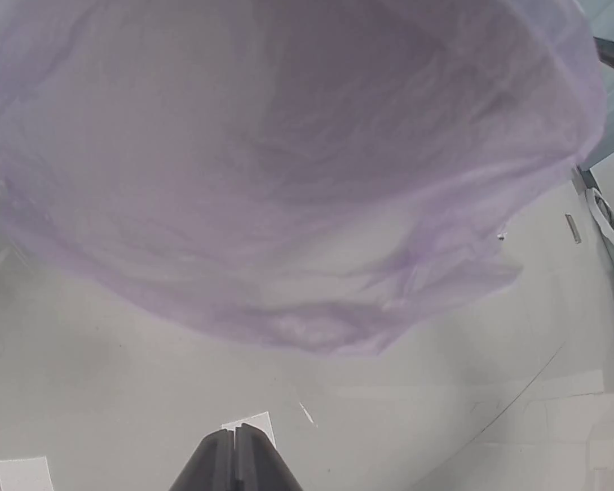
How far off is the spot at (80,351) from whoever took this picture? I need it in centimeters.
It's roughly 16.5 centimeters from the lens.

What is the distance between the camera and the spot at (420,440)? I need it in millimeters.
Depth: 281 millimeters.

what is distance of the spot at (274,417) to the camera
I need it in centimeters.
About 21.9 centimeters.

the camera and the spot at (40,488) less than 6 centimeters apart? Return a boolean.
False

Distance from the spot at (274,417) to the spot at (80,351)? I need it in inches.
The distance is about 6.6 inches.

